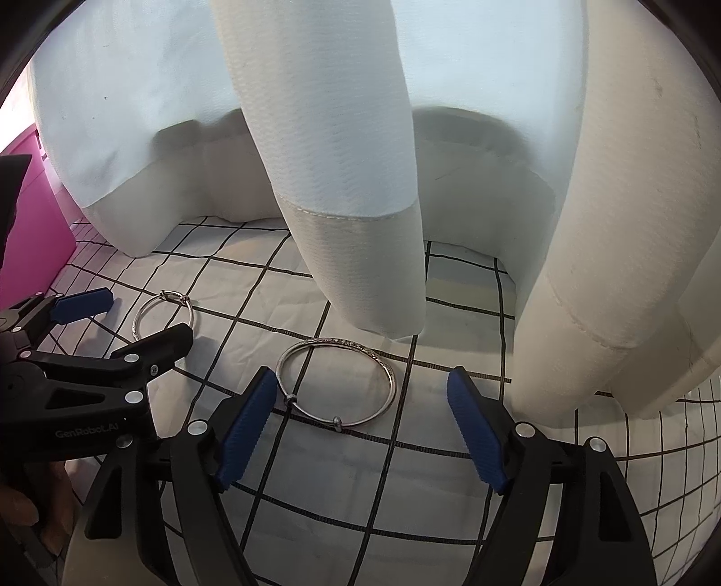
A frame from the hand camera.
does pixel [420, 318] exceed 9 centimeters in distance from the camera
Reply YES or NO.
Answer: YES
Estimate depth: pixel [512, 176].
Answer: 12.5 centimeters
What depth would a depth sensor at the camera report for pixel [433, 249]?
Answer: 17.5 centimeters
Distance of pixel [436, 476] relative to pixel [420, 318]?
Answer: 7.2 centimeters
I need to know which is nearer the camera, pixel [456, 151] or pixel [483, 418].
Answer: Pixel [483, 418]
